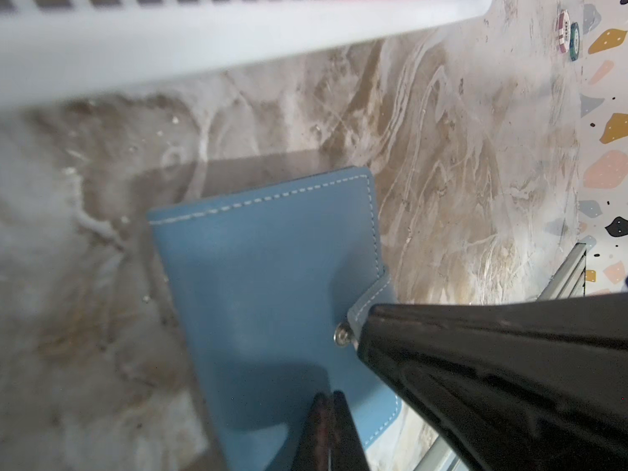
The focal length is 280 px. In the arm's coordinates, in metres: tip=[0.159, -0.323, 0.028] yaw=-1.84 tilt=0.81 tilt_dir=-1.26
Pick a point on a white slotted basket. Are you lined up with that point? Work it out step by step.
White slotted basket: pixel (108, 51)
Going straight down, the gripper lands at: (295, 391)
Gap right in the picture ≈ -0.056 m
Gap up in the picture ≈ 0.077 m
Picture right, in the arm's axes = (cos(yaw), sin(yaw)) = (cos(-1.84), sin(-1.84)) = (-0.266, -0.964)
Picture up, in the arm's axes = (-sin(yaw), cos(yaw)) = (0.964, -0.266)
Move = gap right × picture right + gap up × picture up = -0.056 × (-0.266, -0.964) + 0.077 × (0.964, -0.266) = (0.089, 0.034) m
Goal = tip + move = (0.159, -0.323) + (0.089, 0.034) = (0.248, -0.289) m
Length of the move = √(0.089² + 0.034²) = 0.095 m
Lined up (within 0.02 m)? 0.095 ≥ 0.02, so no
